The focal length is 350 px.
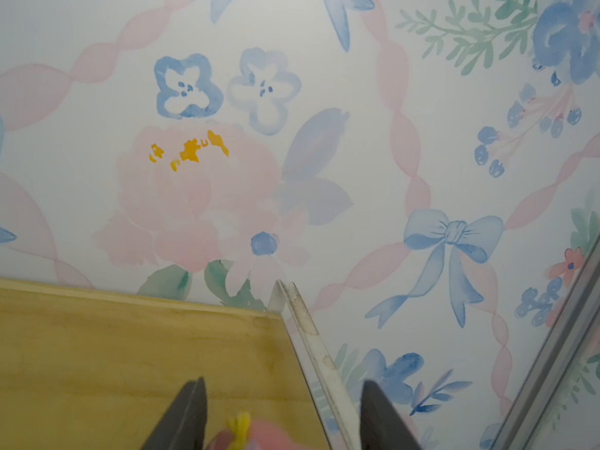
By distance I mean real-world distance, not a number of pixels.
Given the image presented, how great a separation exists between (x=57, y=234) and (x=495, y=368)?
2.004 ft

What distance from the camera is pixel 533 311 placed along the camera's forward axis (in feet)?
1.774

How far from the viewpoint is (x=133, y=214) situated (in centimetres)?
33.2

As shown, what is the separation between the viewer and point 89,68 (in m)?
0.279

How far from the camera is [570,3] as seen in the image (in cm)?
38.6

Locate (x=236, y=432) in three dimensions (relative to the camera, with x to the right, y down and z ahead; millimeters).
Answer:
(-16, 48, 88)

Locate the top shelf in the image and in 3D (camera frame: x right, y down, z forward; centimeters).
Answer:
(8, 367), at (-12.5, 5.7, 14.5)

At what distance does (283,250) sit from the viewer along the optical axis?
0.395 metres

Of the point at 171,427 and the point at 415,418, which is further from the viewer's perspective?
the point at 415,418

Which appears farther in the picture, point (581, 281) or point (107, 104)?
point (581, 281)

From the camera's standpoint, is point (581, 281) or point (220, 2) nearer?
point (220, 2)

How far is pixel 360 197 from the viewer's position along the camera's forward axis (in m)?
0.401

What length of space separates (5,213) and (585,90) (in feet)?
2.111

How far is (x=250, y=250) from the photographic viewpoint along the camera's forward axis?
383 millimetres

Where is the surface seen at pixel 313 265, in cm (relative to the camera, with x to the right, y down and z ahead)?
(1.4, 4.3, 41.4)

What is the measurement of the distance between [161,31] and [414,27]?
249mm

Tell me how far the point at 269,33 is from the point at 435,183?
0.824 ft

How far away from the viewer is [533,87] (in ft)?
1.350
